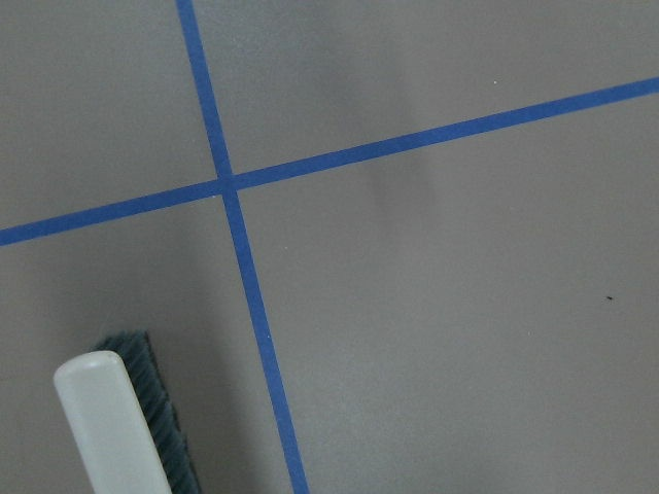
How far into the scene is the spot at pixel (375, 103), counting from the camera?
About 31.1 cm.
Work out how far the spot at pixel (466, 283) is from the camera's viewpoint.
I'd estimate 31.7 cm.
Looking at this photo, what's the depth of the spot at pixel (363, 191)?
31.3 cm from the camera.
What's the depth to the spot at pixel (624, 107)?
Roughly 31.8 cm from the viewpoint.
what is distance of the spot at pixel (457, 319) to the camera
About 31.8 cm.
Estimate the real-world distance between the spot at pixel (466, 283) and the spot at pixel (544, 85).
Best guess: 14.1 cm.
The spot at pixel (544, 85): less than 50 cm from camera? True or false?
True
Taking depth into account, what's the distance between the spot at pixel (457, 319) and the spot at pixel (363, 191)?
About 10.6 cm apart.
